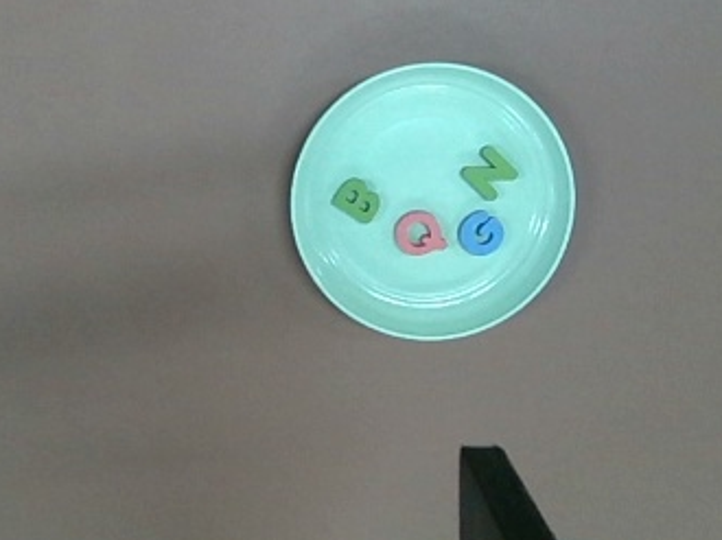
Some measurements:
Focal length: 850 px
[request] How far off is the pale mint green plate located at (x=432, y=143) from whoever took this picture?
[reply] 61 centimeters
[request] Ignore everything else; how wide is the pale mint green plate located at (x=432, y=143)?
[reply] 20 centimeters
